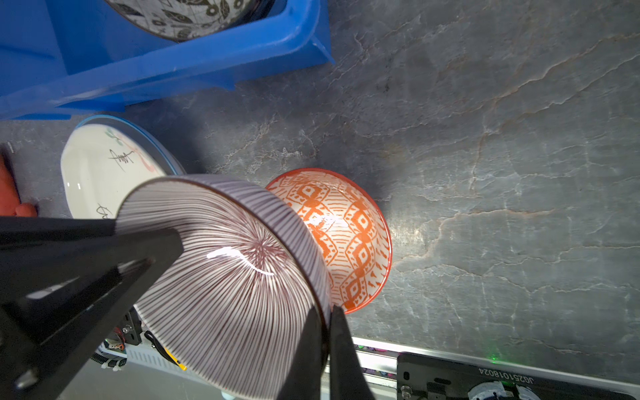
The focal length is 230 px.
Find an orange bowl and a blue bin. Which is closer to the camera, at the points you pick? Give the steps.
Orange bowl: pixel (341, 214), depth: about 16.1 cm
Blue bin: pixel (81, 63), depth: about 26.8 cm
Compare the depths: 16.1 < 26.8
Answer: orange bowl
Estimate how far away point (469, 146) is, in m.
0.18
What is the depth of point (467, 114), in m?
0.18
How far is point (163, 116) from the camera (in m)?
0.26
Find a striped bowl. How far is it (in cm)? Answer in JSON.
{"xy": [225, 309], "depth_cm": 14.2}
